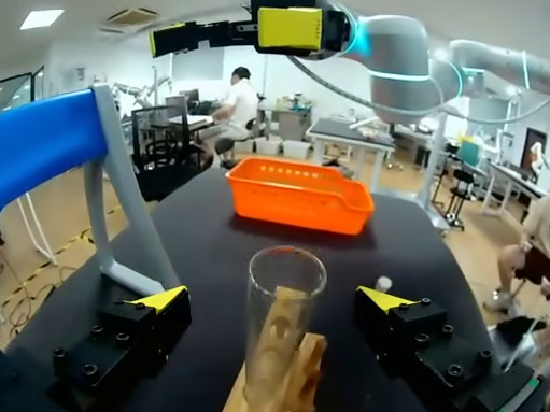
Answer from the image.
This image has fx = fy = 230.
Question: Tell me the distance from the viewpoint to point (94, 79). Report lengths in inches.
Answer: It's about 115.0 inches away.

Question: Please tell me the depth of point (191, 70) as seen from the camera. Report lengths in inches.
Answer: It's roughly 194.2 inches from the lens.

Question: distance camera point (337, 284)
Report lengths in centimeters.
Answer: It's about 32.3 centimeters away.

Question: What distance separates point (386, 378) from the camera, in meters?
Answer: About 0.182 meters from the camera.

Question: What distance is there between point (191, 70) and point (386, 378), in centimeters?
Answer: It comes to 648.1 centimeters.

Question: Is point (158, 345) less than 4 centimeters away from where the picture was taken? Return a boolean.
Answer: false

